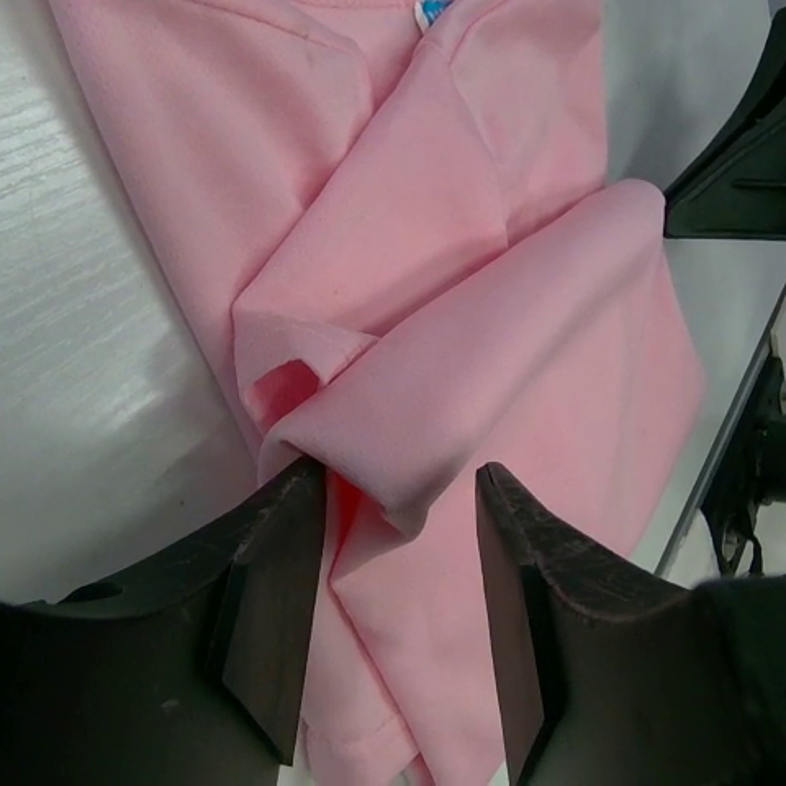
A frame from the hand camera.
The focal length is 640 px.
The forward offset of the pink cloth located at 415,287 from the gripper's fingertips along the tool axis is 2.8 inches.
